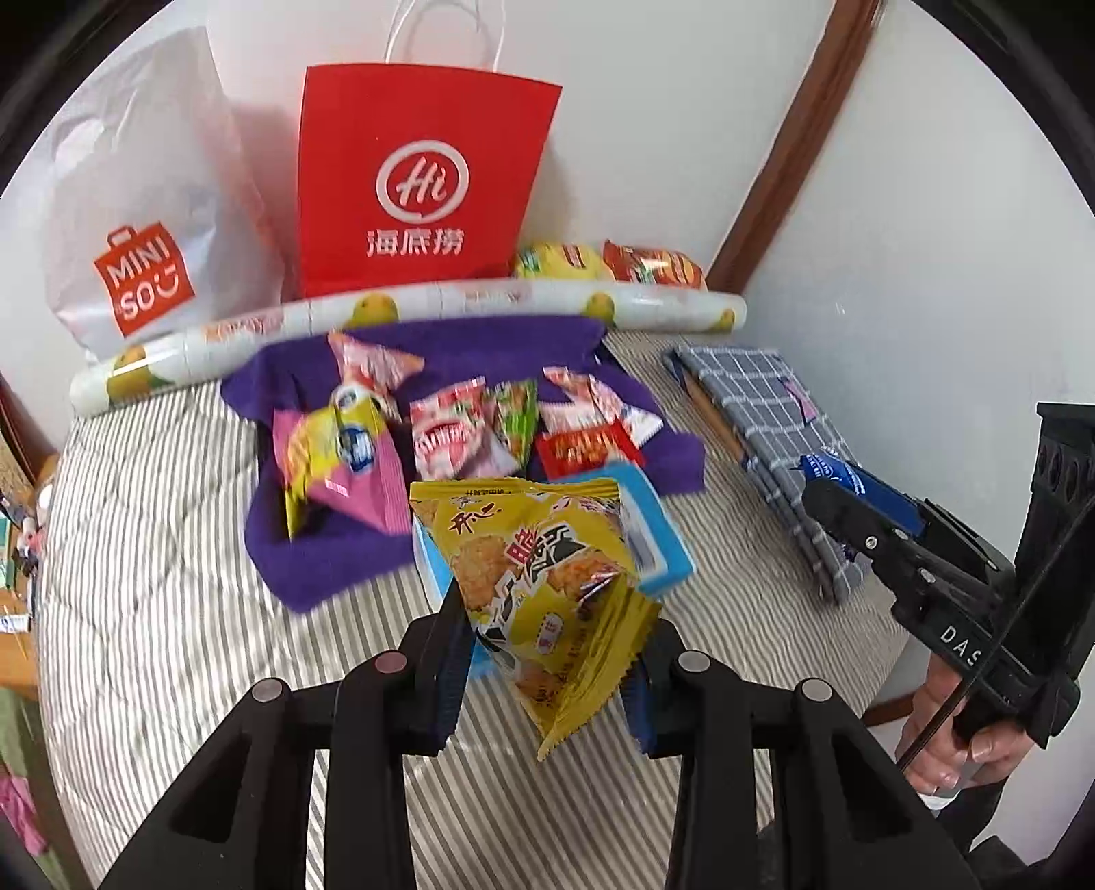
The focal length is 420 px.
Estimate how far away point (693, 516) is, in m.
0.357
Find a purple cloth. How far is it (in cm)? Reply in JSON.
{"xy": [294, 375], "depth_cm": 31.5}
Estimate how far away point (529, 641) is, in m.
0.088
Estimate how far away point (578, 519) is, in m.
0.101
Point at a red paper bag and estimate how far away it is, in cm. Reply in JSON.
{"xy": [419, 161], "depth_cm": 28.1}
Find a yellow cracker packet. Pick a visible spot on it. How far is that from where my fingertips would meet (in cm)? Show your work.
Where the fingertips would meet: at (538, 585), depth ≈ 13.1 cm
Yellow cracker packet: at (538, 557), depth ≈ 9.3 cm
Ahead = object depth − fingertip depth = 9.3 − 13.1 = -3.8 cm
Right of the fingertips ≈ 0.0 cm
Down from the fingertips ≈ -1.6 cm
Total distance = √(ahead² + right² + down²) = √((-3.8)² + 0.0² + (-1.6)²) = 4.1 cm
